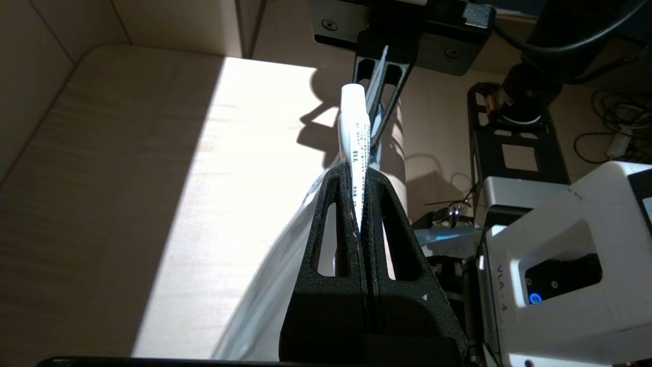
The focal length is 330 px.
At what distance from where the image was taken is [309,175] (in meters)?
0.32

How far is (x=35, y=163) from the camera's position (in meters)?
0.29

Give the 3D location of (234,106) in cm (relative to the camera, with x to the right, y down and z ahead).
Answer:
(-9.7, -8.7, 34.9)

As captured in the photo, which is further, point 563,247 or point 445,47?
point 563,247

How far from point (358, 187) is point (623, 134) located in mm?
1826

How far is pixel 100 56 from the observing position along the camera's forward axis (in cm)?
36.1

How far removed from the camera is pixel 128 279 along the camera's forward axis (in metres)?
0.26

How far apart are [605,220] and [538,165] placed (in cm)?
30.3

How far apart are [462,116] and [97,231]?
4.647 feet

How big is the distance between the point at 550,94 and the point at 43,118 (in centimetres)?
67.9

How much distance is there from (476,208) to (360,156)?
0.50 meters

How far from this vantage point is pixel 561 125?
57.25 inches

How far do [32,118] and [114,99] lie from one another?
0.07m

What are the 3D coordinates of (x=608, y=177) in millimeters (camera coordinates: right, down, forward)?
(255, -11, 298)

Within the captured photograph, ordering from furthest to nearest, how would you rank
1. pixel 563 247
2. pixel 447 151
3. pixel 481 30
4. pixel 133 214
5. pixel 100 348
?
pixel 447 151 > pixel 563 247 > pixel 133 214 > pixel 100 348 > pixel 481 30

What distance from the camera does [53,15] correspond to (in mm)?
311

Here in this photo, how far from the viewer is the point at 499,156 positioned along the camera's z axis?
57.1 centimetres

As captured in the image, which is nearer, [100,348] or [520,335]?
[100,348]

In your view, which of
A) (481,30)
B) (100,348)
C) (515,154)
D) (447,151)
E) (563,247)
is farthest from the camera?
(447,151)

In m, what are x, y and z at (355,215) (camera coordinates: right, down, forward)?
(0.009, 0.008, 0.106)

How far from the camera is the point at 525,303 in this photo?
0.42 meters

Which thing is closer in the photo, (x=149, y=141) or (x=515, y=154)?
(x=149, y=141)

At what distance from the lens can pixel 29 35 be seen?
29.5 cm
